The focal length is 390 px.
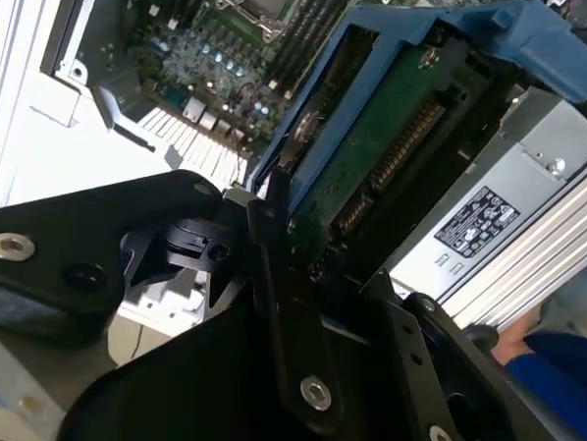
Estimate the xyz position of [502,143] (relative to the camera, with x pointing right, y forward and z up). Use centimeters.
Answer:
(18.1, 33.6, 6.6)

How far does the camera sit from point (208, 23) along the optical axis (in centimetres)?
40.6

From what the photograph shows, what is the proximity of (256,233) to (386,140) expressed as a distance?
0.043 metres

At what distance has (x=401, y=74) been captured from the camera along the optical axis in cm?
10.8

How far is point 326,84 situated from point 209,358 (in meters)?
0.130

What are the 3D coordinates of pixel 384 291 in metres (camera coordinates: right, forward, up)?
(0.028, 0.120, -0.022)

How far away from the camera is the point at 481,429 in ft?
0.301

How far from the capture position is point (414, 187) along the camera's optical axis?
0.102 m

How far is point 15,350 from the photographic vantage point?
0.200 feet

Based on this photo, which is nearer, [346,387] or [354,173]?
[346,387]

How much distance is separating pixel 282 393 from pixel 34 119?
35.7cm

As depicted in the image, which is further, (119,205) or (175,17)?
(175,17)

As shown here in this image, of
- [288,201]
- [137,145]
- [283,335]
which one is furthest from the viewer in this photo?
[137,145]

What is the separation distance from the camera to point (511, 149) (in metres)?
0.324

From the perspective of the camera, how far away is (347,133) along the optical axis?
0.406 ft

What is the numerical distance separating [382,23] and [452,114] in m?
0.055

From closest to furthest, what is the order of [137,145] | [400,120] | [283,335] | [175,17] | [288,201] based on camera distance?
[283,335], [400,120], [288,201], [137,145], [175,17]

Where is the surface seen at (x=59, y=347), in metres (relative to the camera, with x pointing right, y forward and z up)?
(-0.040, 0.065, -0.021)

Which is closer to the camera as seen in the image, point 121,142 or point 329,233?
point 329,233

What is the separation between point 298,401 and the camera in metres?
0.063

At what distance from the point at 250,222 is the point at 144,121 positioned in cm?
28.3

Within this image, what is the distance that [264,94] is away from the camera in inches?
17.31

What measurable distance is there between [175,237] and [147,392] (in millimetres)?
49
